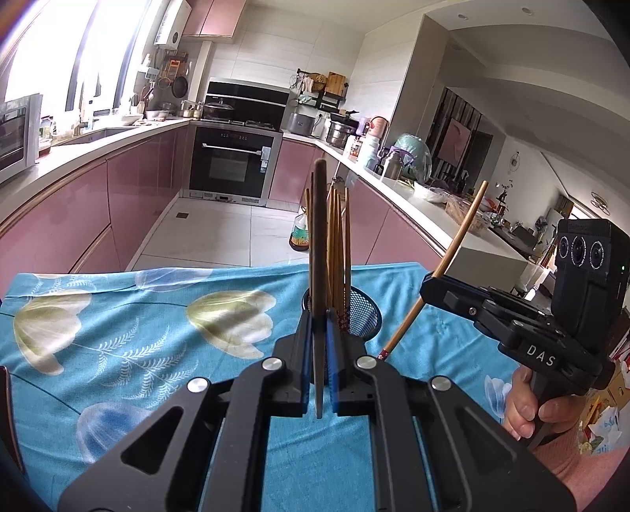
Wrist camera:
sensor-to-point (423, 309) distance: 0.46 meters
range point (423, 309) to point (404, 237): 0.50 meters
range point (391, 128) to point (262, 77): 1.63 meters
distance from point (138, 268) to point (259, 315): 1.36 meters
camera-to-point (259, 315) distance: 0.34 meters
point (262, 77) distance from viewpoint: 2.11 meters
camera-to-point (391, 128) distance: 1.60 meters
